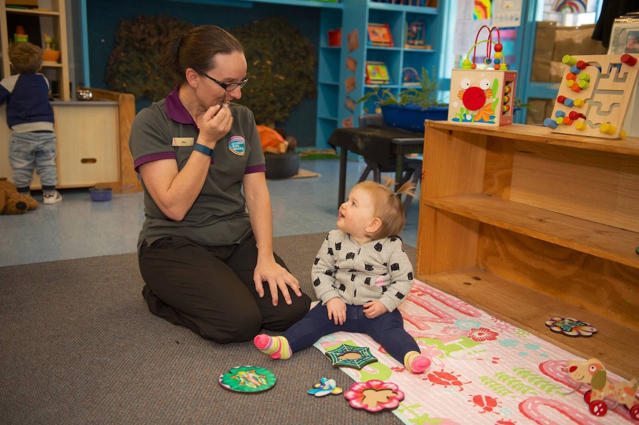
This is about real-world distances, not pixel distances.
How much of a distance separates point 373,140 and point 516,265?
3.74 feet

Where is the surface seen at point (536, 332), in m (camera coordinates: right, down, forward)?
(0.78, 0.43, 2.09)

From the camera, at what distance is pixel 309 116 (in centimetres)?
681

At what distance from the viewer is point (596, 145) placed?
1842 mm

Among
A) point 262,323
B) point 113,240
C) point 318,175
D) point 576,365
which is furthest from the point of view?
point 318,175

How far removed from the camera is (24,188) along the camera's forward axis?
399 cm

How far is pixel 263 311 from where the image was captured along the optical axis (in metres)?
2.04

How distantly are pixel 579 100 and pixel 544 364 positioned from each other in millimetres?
912

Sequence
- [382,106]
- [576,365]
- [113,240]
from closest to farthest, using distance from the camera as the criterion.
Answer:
[576,365] → [113,240] → [382,106]

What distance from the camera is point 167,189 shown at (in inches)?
75.7

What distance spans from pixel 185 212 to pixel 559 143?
1289mm

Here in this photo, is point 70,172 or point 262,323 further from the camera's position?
point 70,172

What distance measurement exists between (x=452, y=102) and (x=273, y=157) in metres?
2.75

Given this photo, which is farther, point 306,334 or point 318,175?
point 318,175

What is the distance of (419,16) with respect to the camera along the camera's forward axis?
6512mm

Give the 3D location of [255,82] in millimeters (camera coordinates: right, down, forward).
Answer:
(-682, -1391, 6223)

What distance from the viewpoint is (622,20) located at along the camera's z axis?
2.39 meters

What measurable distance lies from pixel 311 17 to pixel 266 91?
3.25ft

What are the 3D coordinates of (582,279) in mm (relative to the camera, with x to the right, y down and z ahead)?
(1050, 268, 2318)

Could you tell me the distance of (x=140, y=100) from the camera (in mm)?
5738

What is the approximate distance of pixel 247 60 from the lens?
6125 millimetres

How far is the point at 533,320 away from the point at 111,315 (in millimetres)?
1589

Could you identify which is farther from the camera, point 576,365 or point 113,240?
point 113,240
